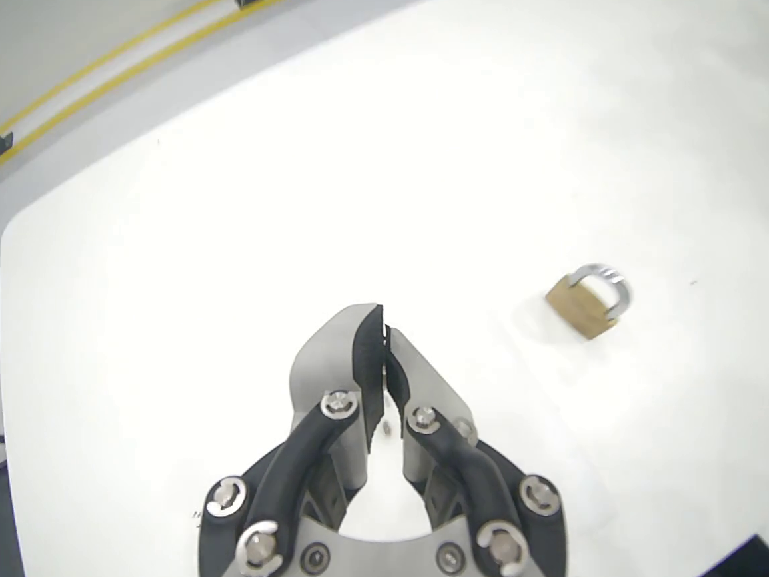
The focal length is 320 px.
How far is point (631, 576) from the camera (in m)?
0.18
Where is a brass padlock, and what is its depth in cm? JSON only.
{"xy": [575, 302], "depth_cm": 21.2}
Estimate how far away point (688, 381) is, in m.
0.21
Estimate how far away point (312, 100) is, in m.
0.33
